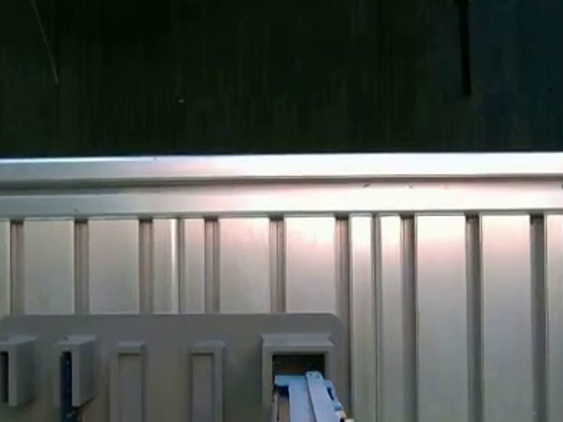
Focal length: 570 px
[request] Distance of the surface at x=324, y=211 from the lens? [inches] A rough figure will do.
[reply] 14 in.
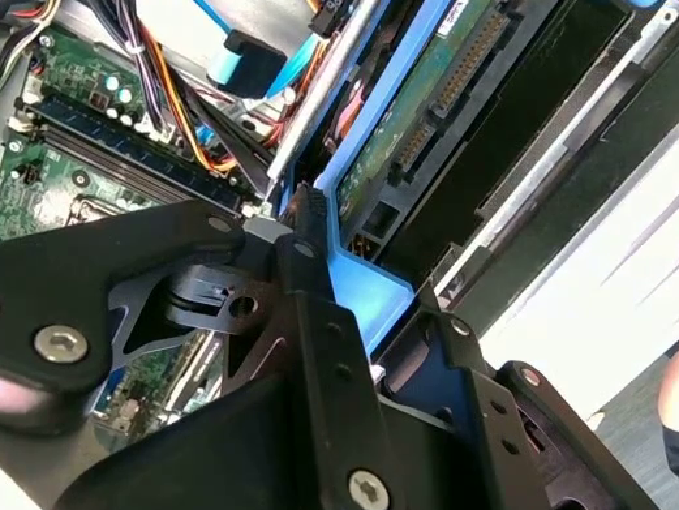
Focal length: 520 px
[request] Distance of the surface at x=7, y=99 from the lens? [inches] A rough figure will do.
[reply] 13 in.
